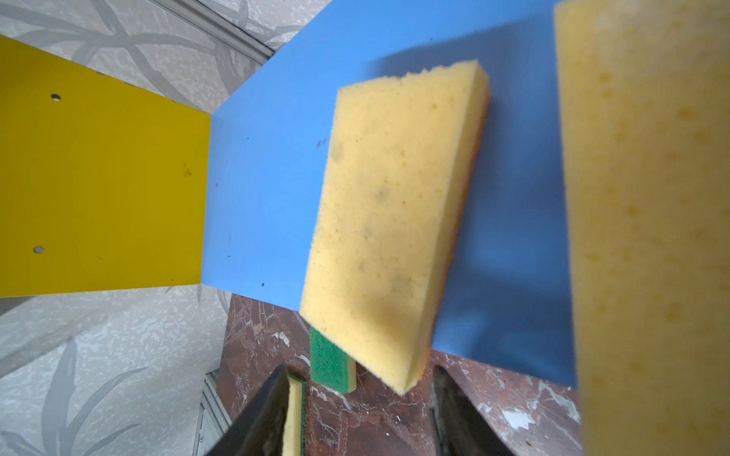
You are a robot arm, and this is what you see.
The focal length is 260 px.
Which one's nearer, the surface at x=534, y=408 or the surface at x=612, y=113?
Weighing the surface at x=534, y=408 against the surface at x=612, y=113 for camera distance, the nearer is the surface at x=612, y=113.
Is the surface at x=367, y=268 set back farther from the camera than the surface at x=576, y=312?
yes
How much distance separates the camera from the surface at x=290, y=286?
The picture puts the surface at x=290, y=286 at a depth of 187 millimeters.
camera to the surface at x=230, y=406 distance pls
The picture puts the surface at x=230, y=406 at a depth of 547 millimeters.
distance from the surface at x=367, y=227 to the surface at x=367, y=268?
The 3D distance between the surface at x=367, y=227 and the surface at x=367, y=268 comes to 17 millimeters.
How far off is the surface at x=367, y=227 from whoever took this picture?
As far as I can tell, the surface at x=367, y=227 is 114 millimeters from the camera.
